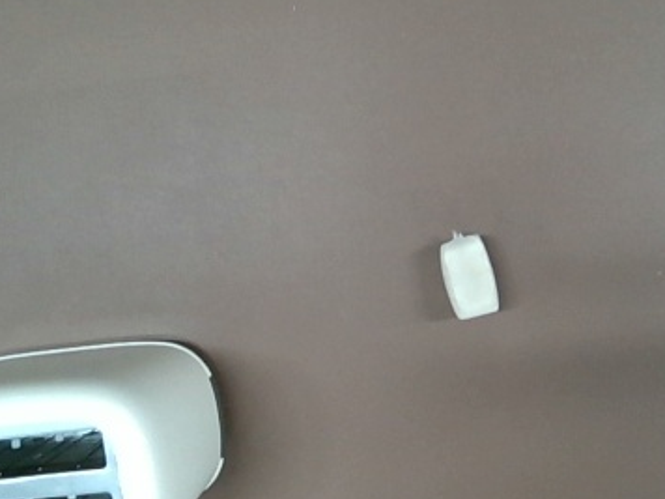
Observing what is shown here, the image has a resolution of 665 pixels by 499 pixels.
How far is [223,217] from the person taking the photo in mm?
614

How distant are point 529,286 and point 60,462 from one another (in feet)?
1.240

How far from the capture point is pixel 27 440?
51.2cm

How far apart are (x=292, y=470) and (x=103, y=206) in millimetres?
273

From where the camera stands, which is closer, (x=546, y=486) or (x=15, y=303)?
(x=546, y=486)

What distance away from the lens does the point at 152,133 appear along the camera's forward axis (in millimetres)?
617

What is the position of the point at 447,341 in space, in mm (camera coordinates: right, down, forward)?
(97, 77, 600)

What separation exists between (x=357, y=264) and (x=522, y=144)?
16.7 centimetres

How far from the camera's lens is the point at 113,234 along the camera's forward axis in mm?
623

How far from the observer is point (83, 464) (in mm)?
487

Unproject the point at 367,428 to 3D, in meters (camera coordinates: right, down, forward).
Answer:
(0.030, 0.153, 0.609)

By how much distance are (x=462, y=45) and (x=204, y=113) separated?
0.218m

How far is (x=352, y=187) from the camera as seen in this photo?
1.977 ft

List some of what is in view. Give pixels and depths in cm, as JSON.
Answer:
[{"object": "bun", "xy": [469, 277], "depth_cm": 56.1}]

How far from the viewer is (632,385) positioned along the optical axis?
0.585m

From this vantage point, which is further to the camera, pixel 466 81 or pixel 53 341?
pixel 53 341

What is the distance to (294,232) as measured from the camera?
609 mm
